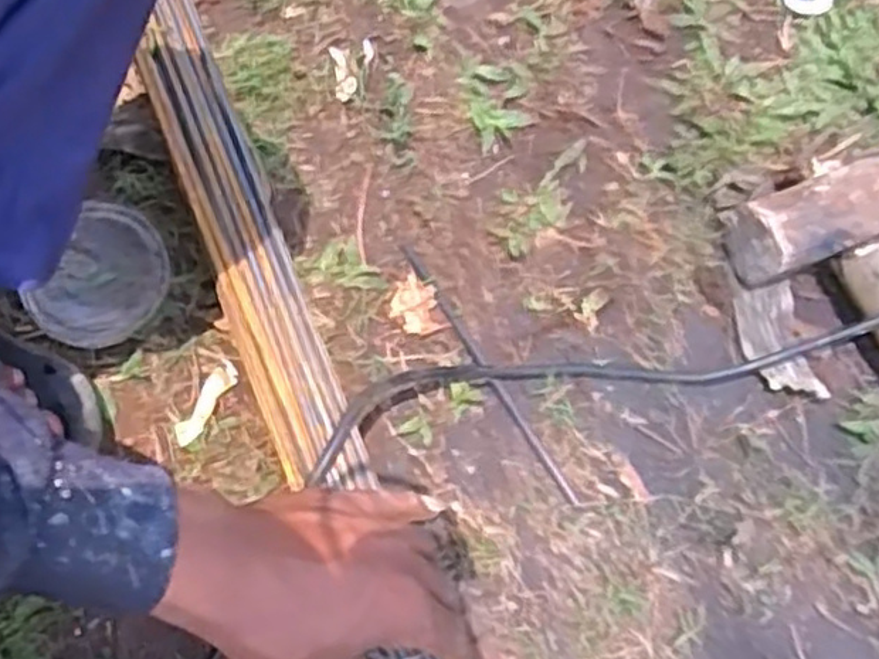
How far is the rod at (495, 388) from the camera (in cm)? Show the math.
Edges: (404, 245), (573, 506)
Real size ≈ 18.7 cm
Apparent size = √((573 − 404)² + (506 − 245)²) = 311 px
Focal length ≈ 930 px
Distance = focal length × real size ÷ apparent size = 930 × 18.7 ÷ 311 = 55.9 cm
